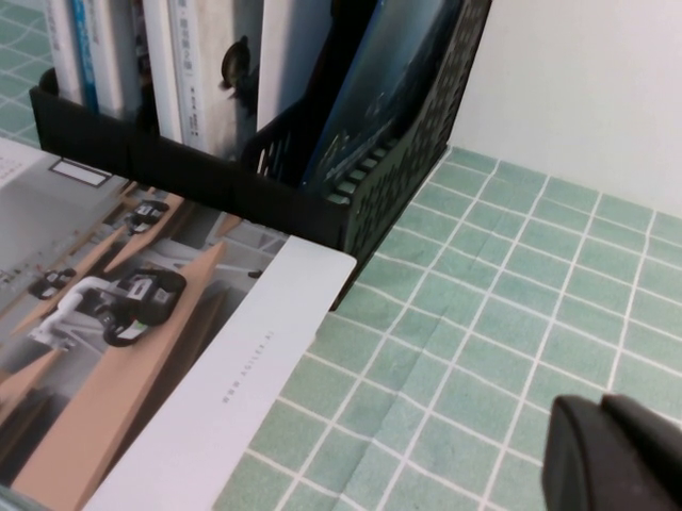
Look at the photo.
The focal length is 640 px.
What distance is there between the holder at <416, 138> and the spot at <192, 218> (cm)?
Between the holder at <416, 138> and the spot at <192, 218>, the distance is 17.2cm.

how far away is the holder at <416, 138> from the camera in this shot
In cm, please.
The holder at <416, 138> has a depth from the camera of 47.3cm.

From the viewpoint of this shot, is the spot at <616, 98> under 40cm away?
no

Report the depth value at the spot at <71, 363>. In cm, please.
From the lens, the spot at <71, 363> is about 33.2cm away.

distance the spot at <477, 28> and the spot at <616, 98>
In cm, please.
The actual distance between the spot at <477, 28> and the spot at <616, 98> is close to 12.8cm.

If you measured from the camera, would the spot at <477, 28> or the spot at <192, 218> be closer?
The nearer to the camera, of the spot at <477, 28> and the spot at <192, 218>, is the spot at <192, 218>.

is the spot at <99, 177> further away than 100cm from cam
no

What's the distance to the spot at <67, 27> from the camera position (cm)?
The spot at <67, 27> sits 43.0cm from the camera.

